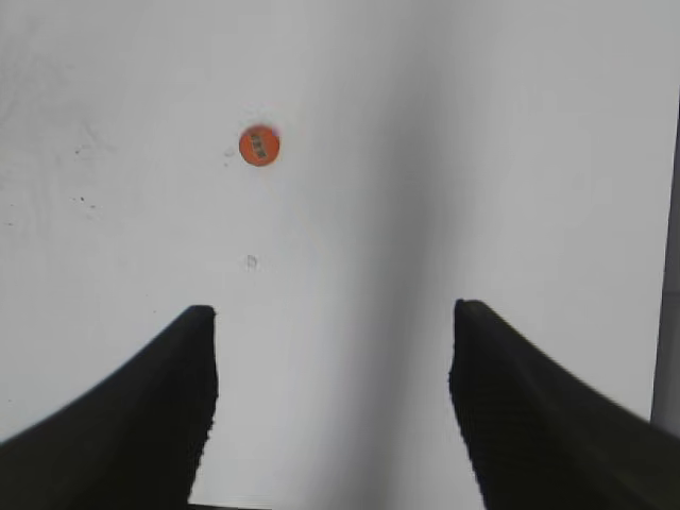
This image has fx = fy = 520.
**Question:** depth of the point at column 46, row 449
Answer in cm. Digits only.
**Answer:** 6.7

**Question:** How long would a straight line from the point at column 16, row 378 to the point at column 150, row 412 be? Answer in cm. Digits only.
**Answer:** 37.6

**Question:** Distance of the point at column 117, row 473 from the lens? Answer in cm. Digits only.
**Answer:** 6.8

